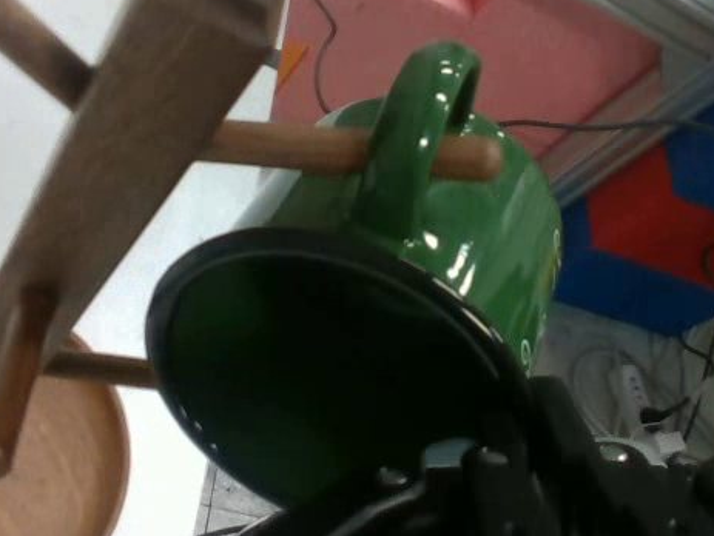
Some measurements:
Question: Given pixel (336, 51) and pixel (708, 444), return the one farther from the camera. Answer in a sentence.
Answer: The farther one is pixel (708, 444).

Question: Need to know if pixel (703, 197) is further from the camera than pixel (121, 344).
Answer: yes

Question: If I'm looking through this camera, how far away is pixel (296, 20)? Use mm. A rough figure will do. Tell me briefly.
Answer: Somewhere near 1183 millimetres.

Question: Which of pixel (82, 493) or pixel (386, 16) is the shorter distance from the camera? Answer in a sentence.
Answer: Pixel (82, 493) is closer to the camera.

